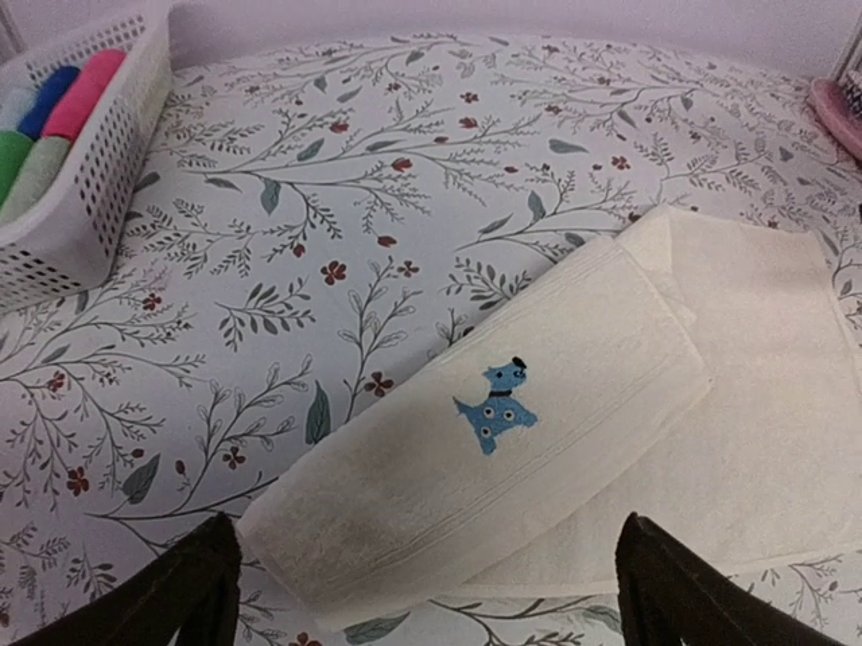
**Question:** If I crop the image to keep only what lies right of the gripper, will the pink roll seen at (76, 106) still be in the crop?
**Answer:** No

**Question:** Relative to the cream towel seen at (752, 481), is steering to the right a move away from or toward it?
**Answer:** Toward

